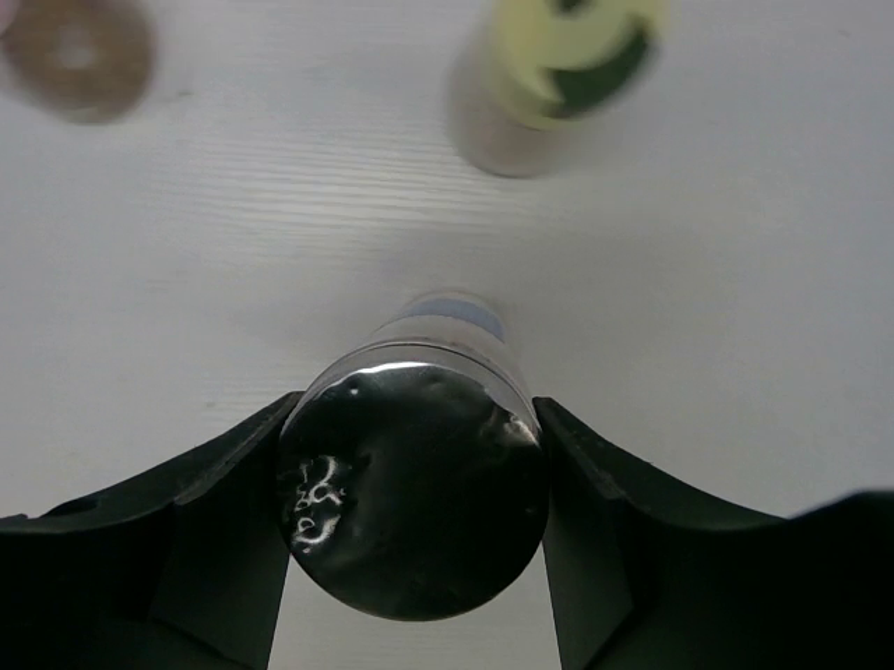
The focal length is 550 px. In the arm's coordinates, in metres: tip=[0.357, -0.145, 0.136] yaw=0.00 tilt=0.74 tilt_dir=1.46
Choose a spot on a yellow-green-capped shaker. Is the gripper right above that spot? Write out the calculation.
Yellow-green-capped shaker: pixel (552, 70)
Spot straight below the gripper: (419, 407)
Error right in the image ≈ 0.037 m
Error up in the image ≈ 0.091 m
Image right, in the arm's axes = (cos(yaw), sin(yaw)) = (cos(0.00), sin(0.00)) = (1.000, 0.000)
Image up, in the arm's axes = (-sin(yaw), cos(yaw)) = (0.000, 1.000)
Move = error right · image right + error up · image up = 0.037 · (1.000, 0.000) + 0.091 · (0.000, 1.000) = (0.037, 0.091) m
Target = tip + move = (0.357, -0.145) + (0.037, 0.091) = (0.394, -0.054) m
Distance to move = √(0.037² + 0.091²) = 0.098 m
Lined up (within 0.02 m)? 0.098 ≥ 0.02, so no
